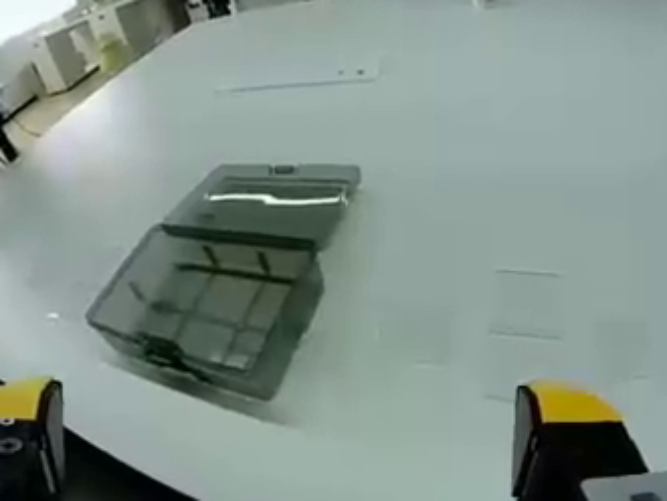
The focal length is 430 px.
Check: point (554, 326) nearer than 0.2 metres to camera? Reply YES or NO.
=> NO
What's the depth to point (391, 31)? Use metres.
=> ~0.759 metres
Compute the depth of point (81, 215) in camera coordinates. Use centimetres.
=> ~49.9 centimetres
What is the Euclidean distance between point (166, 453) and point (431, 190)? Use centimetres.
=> ~32.0 centimetres
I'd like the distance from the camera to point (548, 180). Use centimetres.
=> ~37.8 centimetres
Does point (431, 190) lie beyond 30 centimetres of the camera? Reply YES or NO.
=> YES
